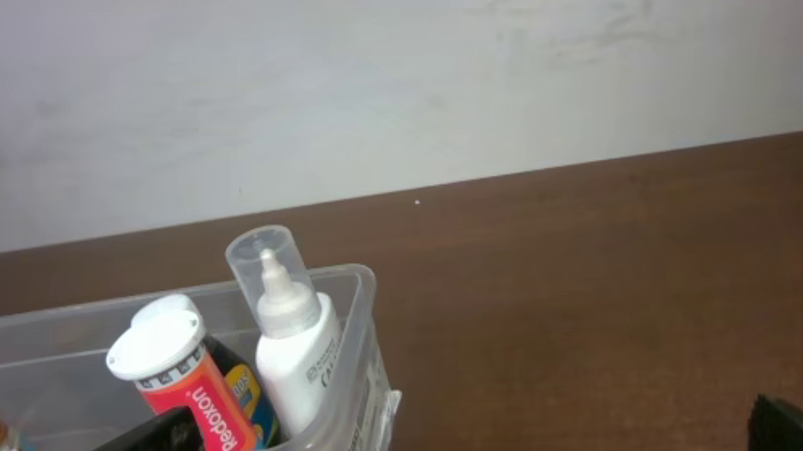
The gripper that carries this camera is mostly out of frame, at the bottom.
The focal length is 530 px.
1. Relative to the gripper, how far over to the left or right is the white bottle at <299, 343>?
0.072 m to the left
2. With respect to the TCP, which is closer, the container at <26, 375> or the white cap at <159, 340>?
The white cap
